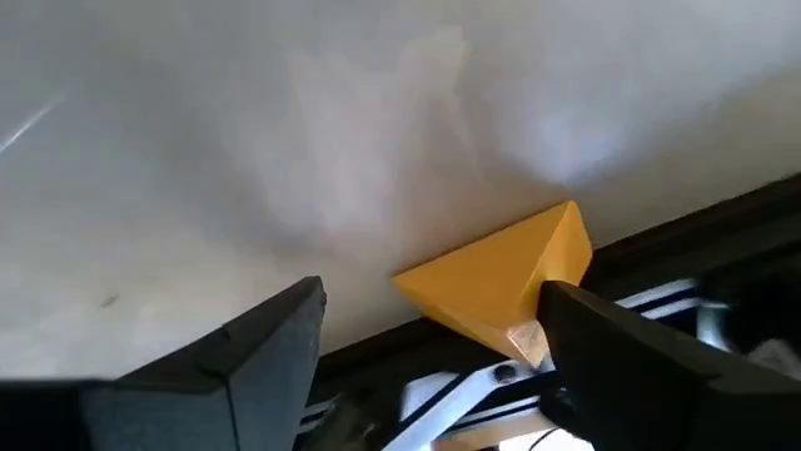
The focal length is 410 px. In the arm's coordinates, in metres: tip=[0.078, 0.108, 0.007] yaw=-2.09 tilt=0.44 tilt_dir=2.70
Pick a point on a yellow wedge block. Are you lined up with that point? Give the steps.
Yellow wedge block: pixel (507, 282)
Where the gripper would land: (432, 242)
Error right in the image ~ 0.019 m
Error up in the image ~ 0.001 m
Image right, in the arm's axes = (cos(yaw), sin(yaw)) = (cos(-2.09), sin(-2.09)) = (-0.496, -0.868)
Image up, in the arm's axes = (-sin(yaw), cos(yaw)) = (0.868, -0.496)
Move = error right * image right + error up * image up = 0.019 * (-0.496, -0.868) + 0.001 * (0.868, -0.496) = (-0.009, -0.017) m
Target = tip + move = (0.078, 0.108) + (-0.009, -0.017) = (0.069, 0.091) m
Distance to move = sqrt((-0.009)**2 + (-0.017)**2) = 0.019 m
Lined up (within 0.02 m)? 0.019 < 0.02, so yes
